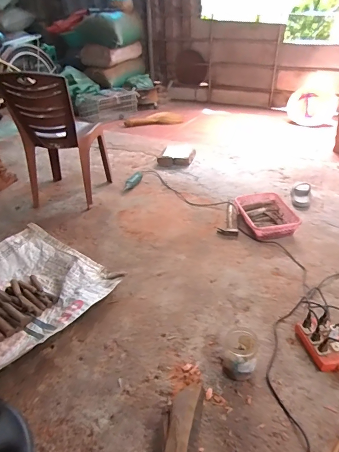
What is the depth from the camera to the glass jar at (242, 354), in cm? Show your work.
Edges: (239, 328), (239, 380)
Real span across the line of sight ≈ 15.0 cm
Span in pixels = 380 - 328 = 52 px
Focal length ≈ 340 px
Depth = focal length * real span / span in pixels = 340 * 15.0 / 52 = 98.1 cm
